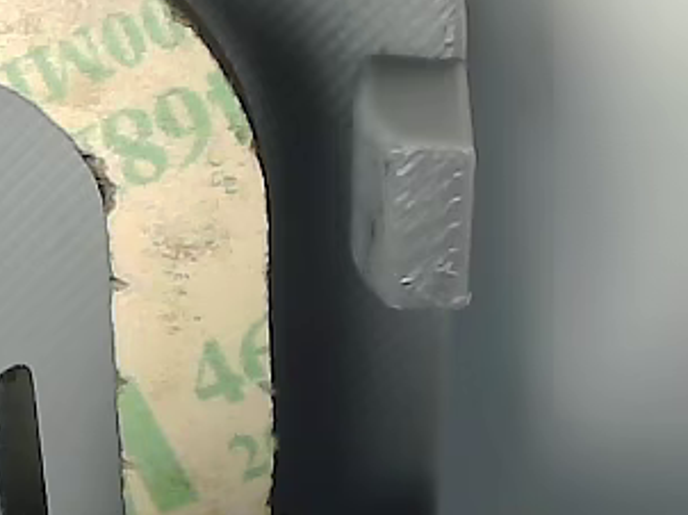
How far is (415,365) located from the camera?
13.4 cm

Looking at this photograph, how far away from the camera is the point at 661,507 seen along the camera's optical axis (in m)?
0.201

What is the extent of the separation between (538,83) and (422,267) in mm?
75

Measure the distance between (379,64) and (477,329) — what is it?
0.076 metres

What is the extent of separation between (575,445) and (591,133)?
0.137ft

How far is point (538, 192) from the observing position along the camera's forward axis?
0.185m

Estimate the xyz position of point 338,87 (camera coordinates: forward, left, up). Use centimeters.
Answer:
(12.4, 0.0, 1.3)

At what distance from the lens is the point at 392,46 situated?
12.3cm

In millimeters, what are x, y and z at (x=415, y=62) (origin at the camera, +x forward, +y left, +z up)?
(122, -6, 15)

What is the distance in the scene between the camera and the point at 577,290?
18.9 centimetres

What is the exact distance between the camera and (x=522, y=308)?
0.191 m

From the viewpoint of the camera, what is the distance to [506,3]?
0.176 metres

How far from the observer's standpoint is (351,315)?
0.132 m

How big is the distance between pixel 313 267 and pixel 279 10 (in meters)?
0.022

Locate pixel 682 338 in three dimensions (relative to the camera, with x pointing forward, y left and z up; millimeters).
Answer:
(191, -42, -10)

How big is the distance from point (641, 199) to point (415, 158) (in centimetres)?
8.4

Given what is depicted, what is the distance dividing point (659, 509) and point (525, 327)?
33 millimetres

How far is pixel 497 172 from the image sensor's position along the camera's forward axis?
0.603 feet
